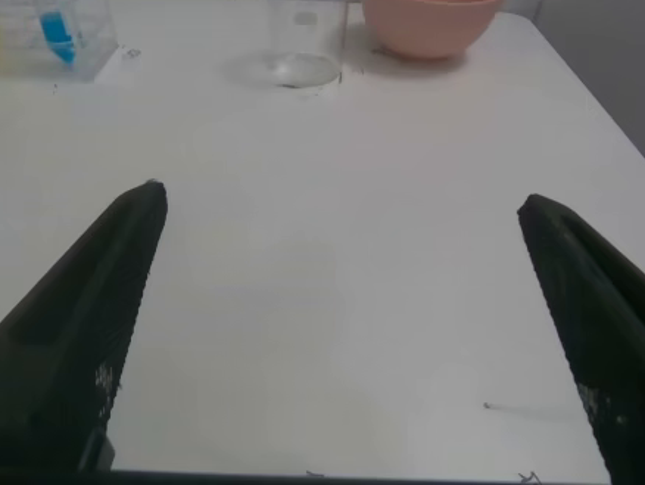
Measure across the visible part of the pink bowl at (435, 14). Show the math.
True span ≈ 12.5 cm
Edges: (364, 8), (498, 8)
Span in pixels = 498 - 364 = 134 px
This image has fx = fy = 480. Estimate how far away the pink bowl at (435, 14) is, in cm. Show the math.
Distance = focal length * true span / span in pixels = 480 * 12.5 / 134 = 44.8 cm
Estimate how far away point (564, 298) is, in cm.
10.0
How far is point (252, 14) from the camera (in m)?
0.59
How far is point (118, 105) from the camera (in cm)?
41.8
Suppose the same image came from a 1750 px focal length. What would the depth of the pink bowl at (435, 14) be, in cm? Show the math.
Distance = focal length * true span / span in pixels = 1750 * 12.5 / 134 = 163.2 cm
